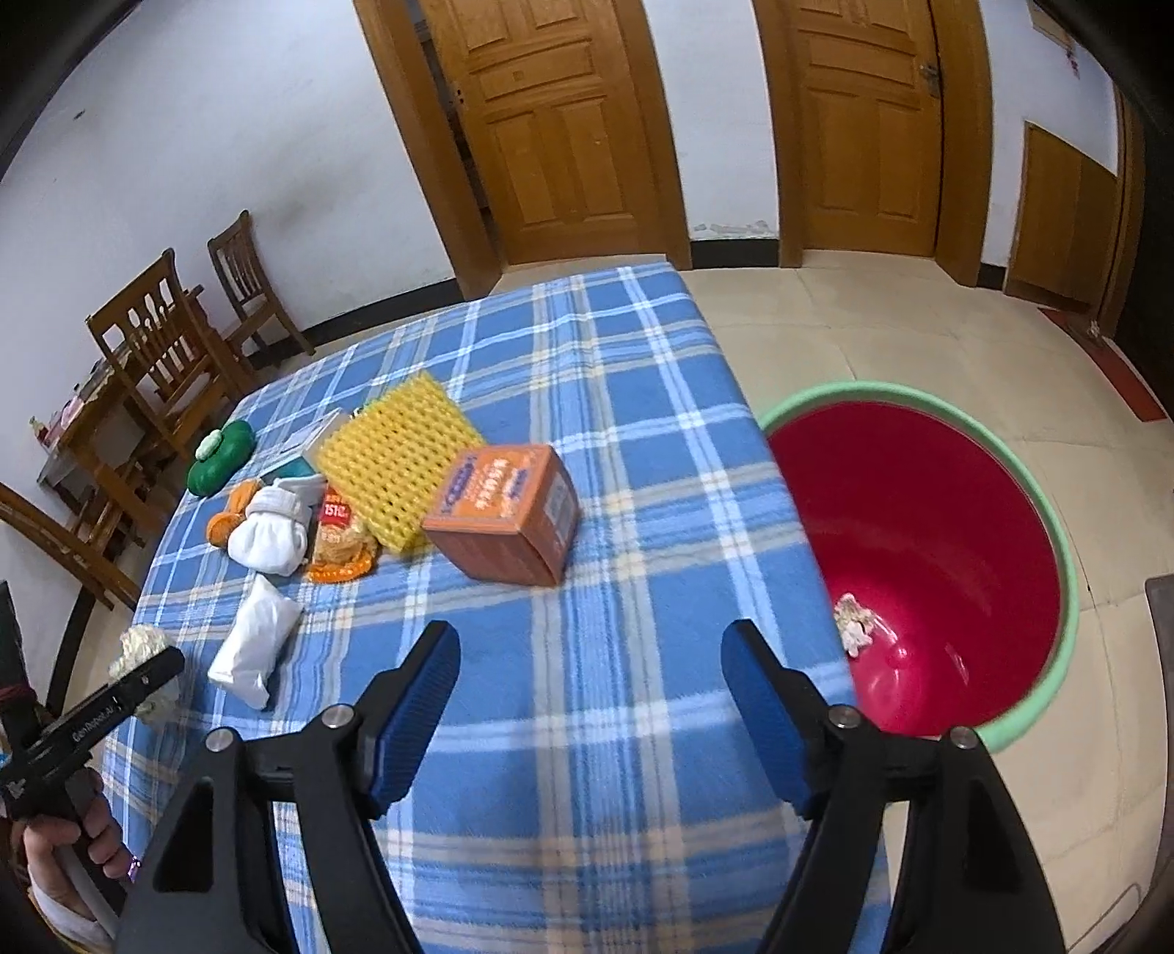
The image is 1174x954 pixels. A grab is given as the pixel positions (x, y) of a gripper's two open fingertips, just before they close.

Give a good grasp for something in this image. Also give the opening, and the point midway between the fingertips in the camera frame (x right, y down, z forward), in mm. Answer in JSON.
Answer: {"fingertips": [[423, 552], [601, 556]], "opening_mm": 87, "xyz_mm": [-37, 20, 194]}

